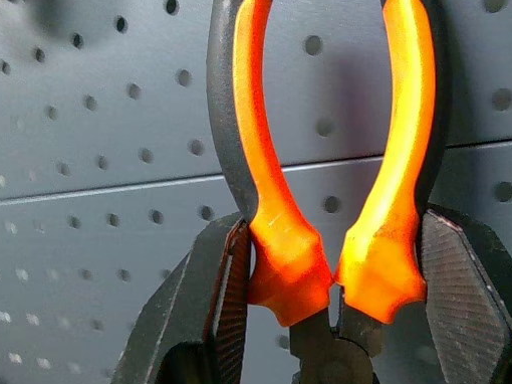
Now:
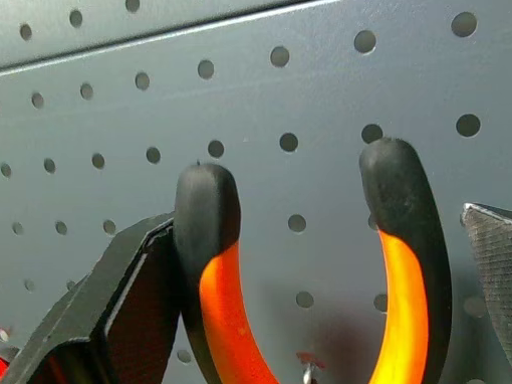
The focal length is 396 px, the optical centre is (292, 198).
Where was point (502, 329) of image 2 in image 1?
on the gripper
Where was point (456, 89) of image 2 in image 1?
hidden
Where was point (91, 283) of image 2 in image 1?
on the gripper
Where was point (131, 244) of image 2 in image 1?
on the gripper
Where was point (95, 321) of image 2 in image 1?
on the gripper
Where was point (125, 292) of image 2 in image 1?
on the gripper
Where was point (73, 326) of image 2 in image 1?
on the gripper
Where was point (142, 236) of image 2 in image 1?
on the gripper
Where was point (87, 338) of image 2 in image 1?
on the gripper
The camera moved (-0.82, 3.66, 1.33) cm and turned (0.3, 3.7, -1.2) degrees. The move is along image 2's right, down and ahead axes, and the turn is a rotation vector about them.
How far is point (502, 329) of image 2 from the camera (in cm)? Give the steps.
Match in image 1: it moves with the camera, so can't triangulate
Estimated depth ≈ 8.2 cm
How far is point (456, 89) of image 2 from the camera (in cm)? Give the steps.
Match in image 1: hidden, so can't triangulate
Estimated depth ≈ 11.6 cm
